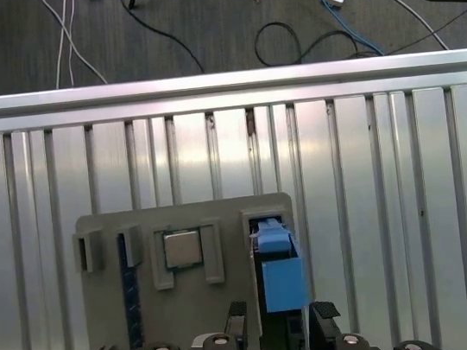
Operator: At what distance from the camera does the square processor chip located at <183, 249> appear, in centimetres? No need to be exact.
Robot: Close to 32 cm.
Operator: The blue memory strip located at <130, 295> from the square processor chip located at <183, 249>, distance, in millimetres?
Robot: It comes to 61 mm.
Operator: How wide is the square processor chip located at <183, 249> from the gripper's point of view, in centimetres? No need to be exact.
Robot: Somewhere near 3 cm.
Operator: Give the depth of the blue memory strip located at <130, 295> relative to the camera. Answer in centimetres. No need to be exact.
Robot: Roughly 31 cm from the viewpoint.
